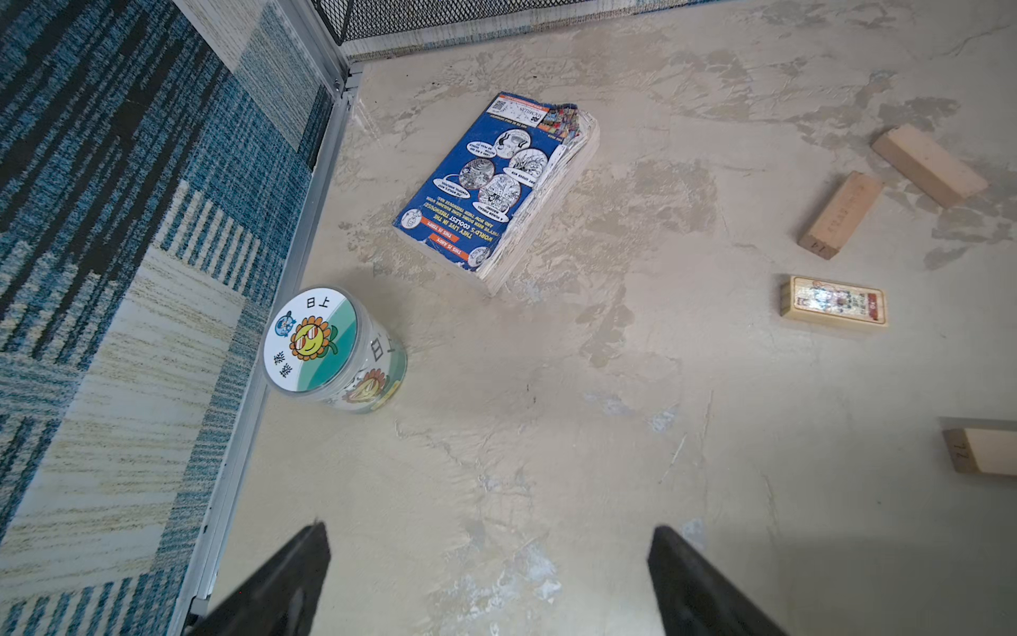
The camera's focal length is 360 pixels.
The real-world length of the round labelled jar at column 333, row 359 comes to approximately 10.7 centimeters.
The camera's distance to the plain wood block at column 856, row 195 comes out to 29.3 centimeters.
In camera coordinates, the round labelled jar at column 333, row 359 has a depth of 25.3 centimeters.
